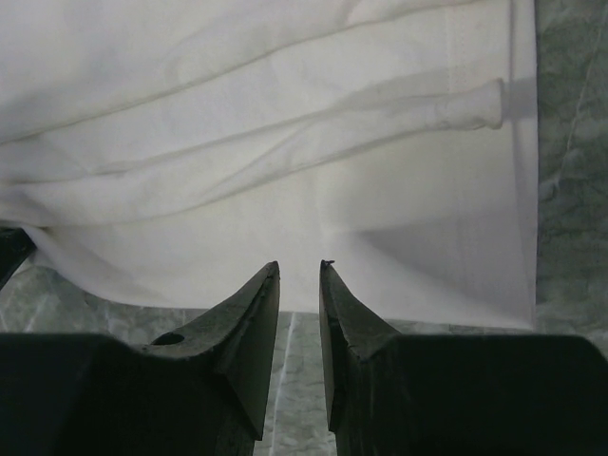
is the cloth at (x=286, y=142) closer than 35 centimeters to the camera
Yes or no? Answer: Yes.
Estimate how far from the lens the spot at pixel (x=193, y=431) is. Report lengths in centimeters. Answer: Close to 6.0 centimeters.
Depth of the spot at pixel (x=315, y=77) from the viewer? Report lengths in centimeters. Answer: Close to 15.9 centimeters.
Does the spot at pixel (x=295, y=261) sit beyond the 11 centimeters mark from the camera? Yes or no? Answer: Yes.
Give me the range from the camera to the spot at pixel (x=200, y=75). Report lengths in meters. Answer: Roughly 0.181 meters.
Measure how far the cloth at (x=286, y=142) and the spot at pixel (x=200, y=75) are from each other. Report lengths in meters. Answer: Roughly 0.055 meters in a straight line.
